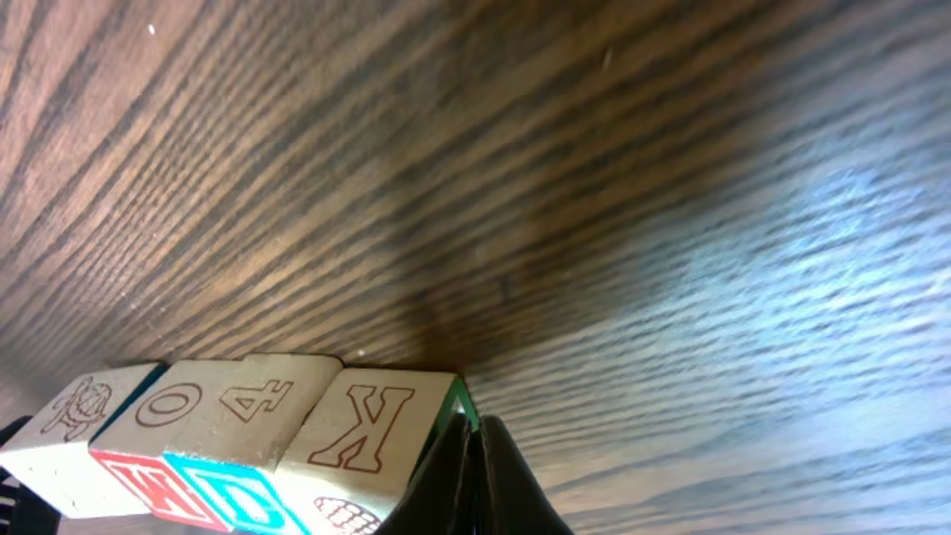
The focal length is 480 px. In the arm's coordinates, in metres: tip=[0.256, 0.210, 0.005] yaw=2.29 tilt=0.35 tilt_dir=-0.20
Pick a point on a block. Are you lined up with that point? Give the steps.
Block: pixel (48, 459)
Spot straight below the gripper: (487, 390)
Offset right in the picture: about -0.112 m
Offset up in the picture: about -0.032 m
Picture right, in the arm's axes = (cos(yaw), sin(yaw)) = (cos(2.29), sin(2.29)) = (-0.659, 0.752)
Picture up, in the arm's axes = (-sin(yaw), cos(yaw)) = (-0.752, -0.659)
Move = offset right * picture right + offset up * picture up = -0.112 * (-0.659, 0.752) + (-0.032) * (-0.752, -0.659) = (0.098, -0.063) m
Goal = tip + move = (0.256, 0.210) + (0.098, -0.063) = (0.354, 0.147) m
Length of the move = sqrt(0.098^2 + (-0.063)^2) = 0.117 m
Lined up (within 0.02 m)? 0.117 >= 0.02, so no
